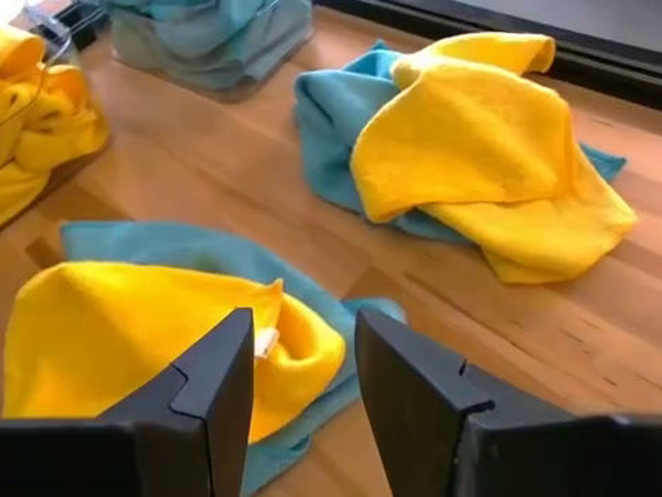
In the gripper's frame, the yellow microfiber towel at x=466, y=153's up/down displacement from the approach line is 1.1 centimeters up.
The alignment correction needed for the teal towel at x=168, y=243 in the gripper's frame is 8.5 centimeters left and 5.8 centimeters down.
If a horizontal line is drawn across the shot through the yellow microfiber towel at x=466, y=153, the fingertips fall below it.
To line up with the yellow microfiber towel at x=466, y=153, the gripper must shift right.
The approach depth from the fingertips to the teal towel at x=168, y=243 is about 21.8 centimeters.
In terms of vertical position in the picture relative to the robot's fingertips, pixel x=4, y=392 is further down.
